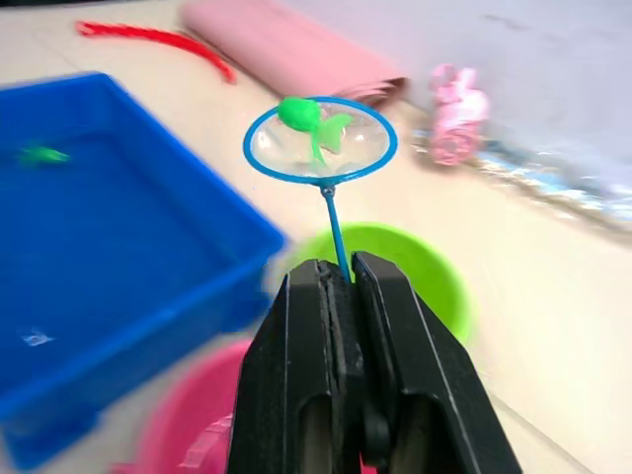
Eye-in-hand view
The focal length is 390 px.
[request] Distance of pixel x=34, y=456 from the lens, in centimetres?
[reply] 21.1 centimetres
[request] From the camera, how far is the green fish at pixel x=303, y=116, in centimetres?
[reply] 18.3 centimetres
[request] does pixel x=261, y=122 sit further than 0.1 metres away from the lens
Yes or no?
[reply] Yes
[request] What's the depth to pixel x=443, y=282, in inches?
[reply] 10.9 inches
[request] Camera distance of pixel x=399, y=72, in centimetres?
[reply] 59.7 centimetres
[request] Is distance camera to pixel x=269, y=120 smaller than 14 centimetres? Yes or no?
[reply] No
